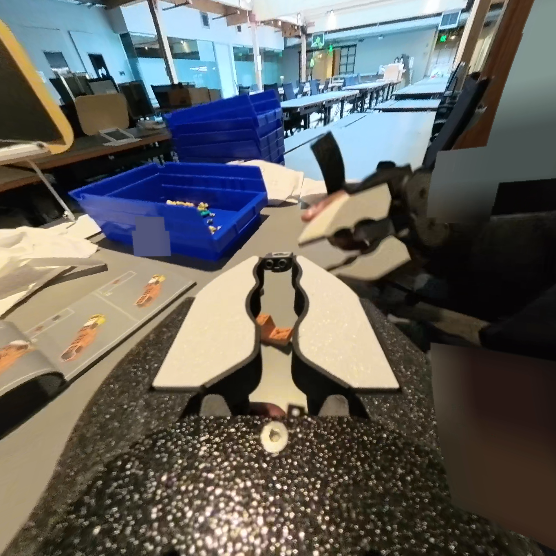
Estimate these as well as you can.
(1) Taking depth into account, what's the distance between the grey table at pixel x=36, y=444 and the orange-brown lego assembly at pixel x=274, y=329 in cm? A rough figure will do.
Solution: 23cm
(2) Taking depth into account, what's the distance between the open instruction booklet at pixel x=90, y=310 and the blue bin at pixel x=180, y=210 in cm? A rough figure will do.
Solution: 18cm
(3) Taking depth into account, what's the distance between the spot at x=119, y=96 and the spot at x=266, y=272 in cm? A rough figure will do.
Solution: 208cm
